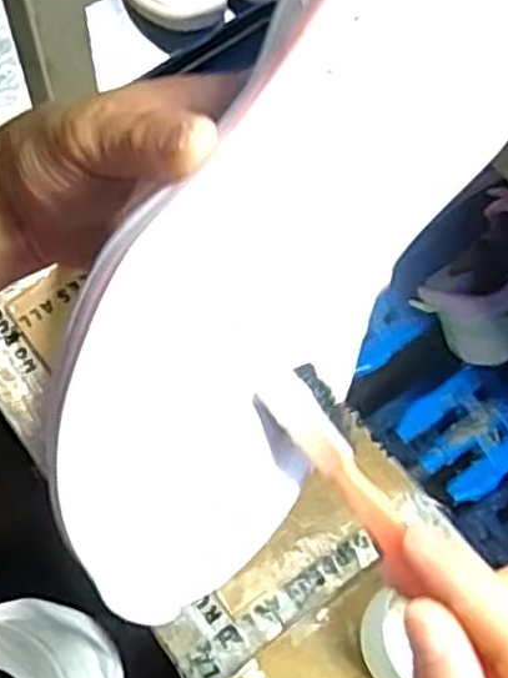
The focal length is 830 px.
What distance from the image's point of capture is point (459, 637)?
0.803 feet

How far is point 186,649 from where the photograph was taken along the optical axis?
612 millimetres

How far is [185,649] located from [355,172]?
1.445ft

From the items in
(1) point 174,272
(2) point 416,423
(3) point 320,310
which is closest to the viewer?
(1) point 174,272

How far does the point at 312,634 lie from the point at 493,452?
229 millimetres

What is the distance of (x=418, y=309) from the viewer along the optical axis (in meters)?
0.738

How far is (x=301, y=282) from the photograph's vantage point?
0.300 metres

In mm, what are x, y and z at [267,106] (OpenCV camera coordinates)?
(4, -73, 265)

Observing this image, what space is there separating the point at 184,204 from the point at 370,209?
0.069 meters

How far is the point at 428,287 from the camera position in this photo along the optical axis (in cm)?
71.7

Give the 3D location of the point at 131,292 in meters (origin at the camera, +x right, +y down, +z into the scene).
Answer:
(-0.039, -0.015, 0.266)

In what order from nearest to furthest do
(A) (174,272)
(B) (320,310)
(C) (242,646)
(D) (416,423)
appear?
(A) (174,272) < (B) (320,310) < (C) (242,646) < (D) (416,423)

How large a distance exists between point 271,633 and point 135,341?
0.410 meters

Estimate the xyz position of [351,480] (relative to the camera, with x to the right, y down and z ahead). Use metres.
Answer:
(0.033, 0.048, 0.284)

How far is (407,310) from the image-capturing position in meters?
0.748

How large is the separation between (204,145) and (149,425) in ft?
0.307

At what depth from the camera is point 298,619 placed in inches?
24.41

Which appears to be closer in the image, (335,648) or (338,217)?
(338,217)

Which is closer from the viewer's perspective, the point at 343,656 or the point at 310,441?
the point at 310,441

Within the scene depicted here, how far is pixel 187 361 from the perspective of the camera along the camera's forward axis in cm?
28.7

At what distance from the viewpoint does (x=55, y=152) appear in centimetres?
30.0

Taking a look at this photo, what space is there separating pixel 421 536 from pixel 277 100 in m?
0.144

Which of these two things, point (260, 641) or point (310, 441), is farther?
point (260, 641)
